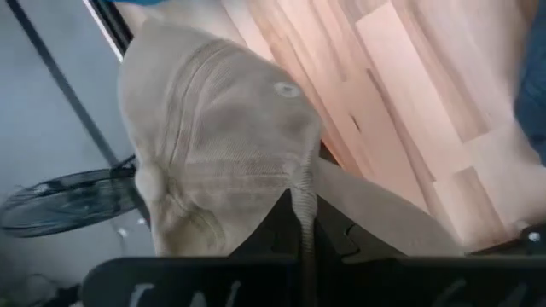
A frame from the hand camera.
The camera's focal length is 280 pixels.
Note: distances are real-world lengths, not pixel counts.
1. Let me check the distance from the point at (487, 95) to the point at (285, 223).
0.314 m
2. Let me know the depth of the point at (82, 83).
1.426 m
3. What is the depth value of the point at (338, 78)?
0.319 m
4. Out of the point at (372, 104) and the point at (285, 223), which is closer in?
the point at (285, 223)
5. what is distance of the point at (490, 174) to the camera
0.302 m
